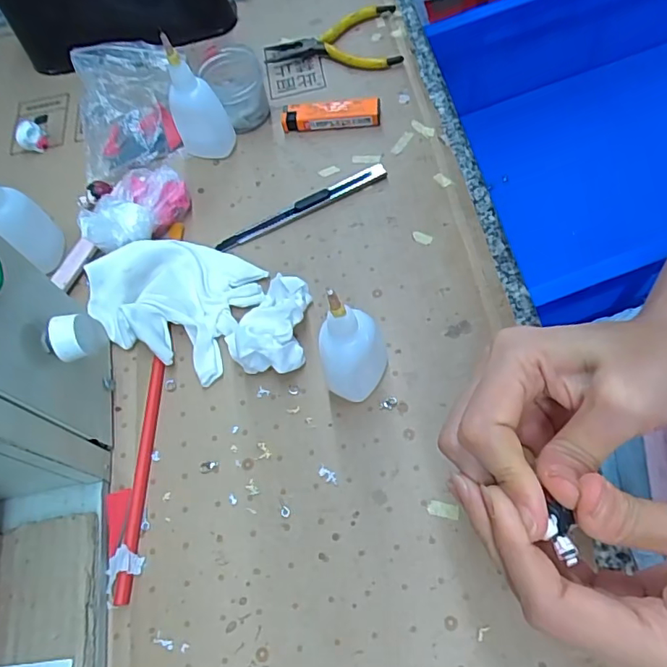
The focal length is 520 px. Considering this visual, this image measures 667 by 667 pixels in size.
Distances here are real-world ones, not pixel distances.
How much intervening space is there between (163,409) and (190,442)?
0.032 m

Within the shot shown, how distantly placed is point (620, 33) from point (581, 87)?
8.0 centimetres

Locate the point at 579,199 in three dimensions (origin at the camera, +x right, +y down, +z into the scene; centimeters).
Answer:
(42.9, -23.4, 91.5)

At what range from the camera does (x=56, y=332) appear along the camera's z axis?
284mm

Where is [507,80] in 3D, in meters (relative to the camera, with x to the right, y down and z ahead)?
(0.248, -0.361, 0.748)

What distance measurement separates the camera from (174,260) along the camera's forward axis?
38.5 cm

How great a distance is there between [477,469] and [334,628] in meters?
0.134

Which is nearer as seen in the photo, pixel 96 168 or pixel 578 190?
pixel 96 168

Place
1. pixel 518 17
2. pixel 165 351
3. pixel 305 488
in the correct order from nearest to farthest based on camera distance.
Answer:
pixel 305 488
pixel 165 351
pixel 518 17

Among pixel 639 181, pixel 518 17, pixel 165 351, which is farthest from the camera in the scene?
pixel 639 181

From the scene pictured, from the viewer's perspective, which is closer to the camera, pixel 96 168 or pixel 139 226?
pixel 139 226

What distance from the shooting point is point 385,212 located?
38.9 cm

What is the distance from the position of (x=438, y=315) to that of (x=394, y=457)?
0.099 m

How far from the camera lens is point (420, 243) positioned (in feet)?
1.229

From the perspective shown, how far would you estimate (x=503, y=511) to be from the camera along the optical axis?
0.628 ft

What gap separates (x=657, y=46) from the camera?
78.2 cm

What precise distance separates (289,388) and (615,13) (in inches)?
28.77

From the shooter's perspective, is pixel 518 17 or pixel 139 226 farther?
pixel 518 17

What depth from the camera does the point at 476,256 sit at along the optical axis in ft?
1.204

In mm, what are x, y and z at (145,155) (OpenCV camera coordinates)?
(-160, -152, 448)

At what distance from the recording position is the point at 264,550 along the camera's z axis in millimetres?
298

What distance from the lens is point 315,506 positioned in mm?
304

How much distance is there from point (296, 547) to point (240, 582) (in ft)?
0.117
